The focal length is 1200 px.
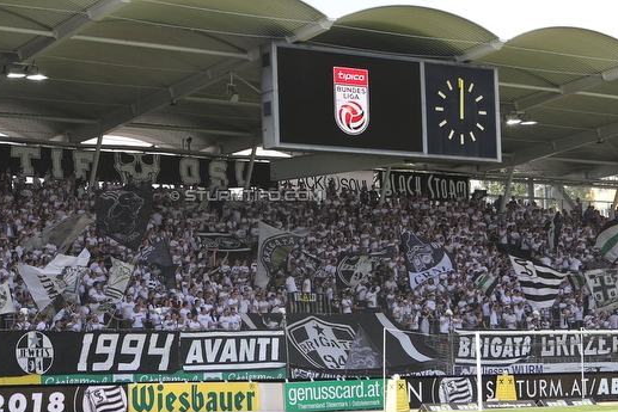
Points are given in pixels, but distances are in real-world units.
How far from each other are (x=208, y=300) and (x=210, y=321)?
3.90 ft

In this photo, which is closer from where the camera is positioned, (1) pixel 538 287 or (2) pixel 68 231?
(2) pixel 68 231

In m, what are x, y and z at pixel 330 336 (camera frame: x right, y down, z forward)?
(0.60, 3.65, 33.82)

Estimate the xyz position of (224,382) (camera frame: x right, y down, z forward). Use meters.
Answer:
(-2.13, 4.44, 30.19)

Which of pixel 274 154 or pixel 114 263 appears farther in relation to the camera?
pixel 274 154

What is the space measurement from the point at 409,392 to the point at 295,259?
335 inches

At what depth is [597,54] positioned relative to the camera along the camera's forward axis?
1348 inches

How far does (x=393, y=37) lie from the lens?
3206 centimetres

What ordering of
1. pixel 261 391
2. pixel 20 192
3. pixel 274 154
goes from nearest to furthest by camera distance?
pixel 261 391 → pixel 20 192 → pixel 274 154

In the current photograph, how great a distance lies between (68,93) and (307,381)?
37.7ft

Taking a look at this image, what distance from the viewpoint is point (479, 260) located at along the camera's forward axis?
42314mm

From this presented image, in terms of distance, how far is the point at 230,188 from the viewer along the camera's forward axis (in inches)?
1692

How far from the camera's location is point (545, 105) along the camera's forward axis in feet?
132

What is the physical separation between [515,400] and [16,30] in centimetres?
1620

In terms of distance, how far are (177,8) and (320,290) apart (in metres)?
12.3

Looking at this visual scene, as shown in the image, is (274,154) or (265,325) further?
(274,154)

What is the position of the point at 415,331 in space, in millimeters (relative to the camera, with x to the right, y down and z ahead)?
(3044, 3602, 34794)

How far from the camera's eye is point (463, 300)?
132ft

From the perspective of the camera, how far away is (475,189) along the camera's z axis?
49.4m

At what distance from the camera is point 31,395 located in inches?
1038

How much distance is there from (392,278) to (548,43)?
1012 cm

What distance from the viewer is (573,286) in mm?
43944

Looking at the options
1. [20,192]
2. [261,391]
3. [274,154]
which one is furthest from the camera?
[274,154]
